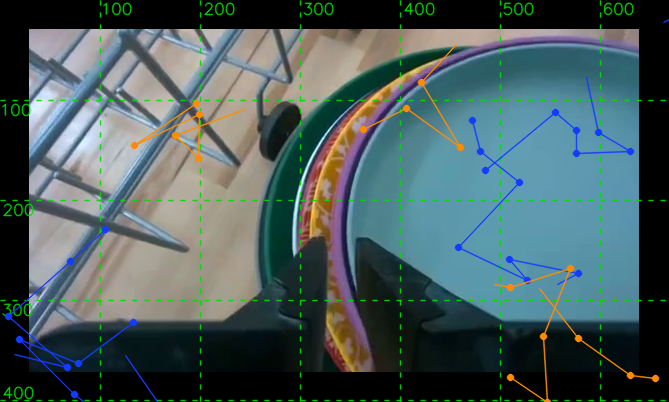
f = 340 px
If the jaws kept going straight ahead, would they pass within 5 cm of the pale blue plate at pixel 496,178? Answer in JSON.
{"value": false}

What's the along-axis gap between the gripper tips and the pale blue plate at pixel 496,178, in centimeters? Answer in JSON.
{"value_cm": 6.5}

